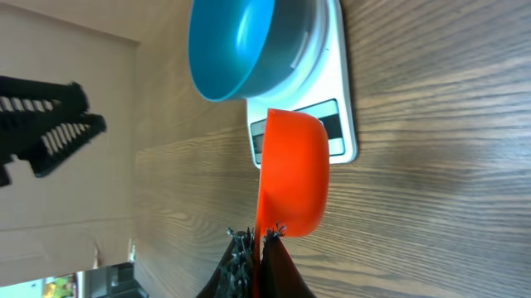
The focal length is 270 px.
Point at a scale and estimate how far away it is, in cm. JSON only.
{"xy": [312, 93], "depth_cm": 28.1}
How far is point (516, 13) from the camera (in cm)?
17.6
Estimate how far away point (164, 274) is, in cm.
67.0
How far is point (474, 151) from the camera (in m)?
0.191
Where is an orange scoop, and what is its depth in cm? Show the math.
Pixel: (295, 164)
Edges: (260, 186), (326, 192)
Span in pixels = sqrt((326 - 260)**2 + (192 - 186)**2) = 66 px
Actual span ~ 2.7 cm
Depth = focal length * actual span / span in pixels = 270 * 2.7 / 66 = 11.0 cm
